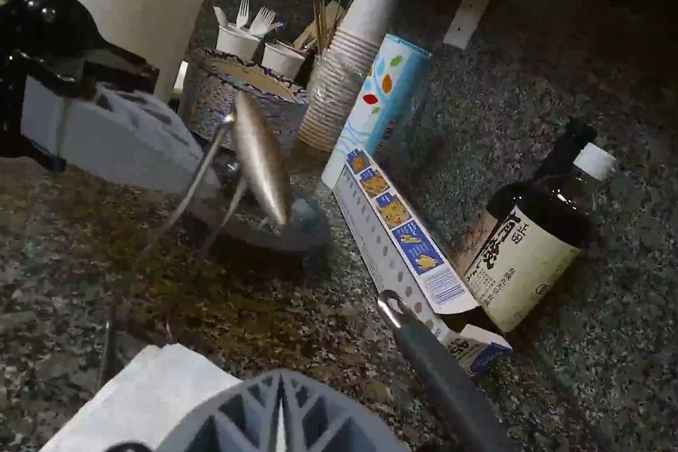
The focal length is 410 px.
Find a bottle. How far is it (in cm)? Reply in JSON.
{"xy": [527, 252], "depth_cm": 32.6}
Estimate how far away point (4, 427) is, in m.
0.175
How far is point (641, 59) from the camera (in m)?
0.334
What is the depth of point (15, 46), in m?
0.148
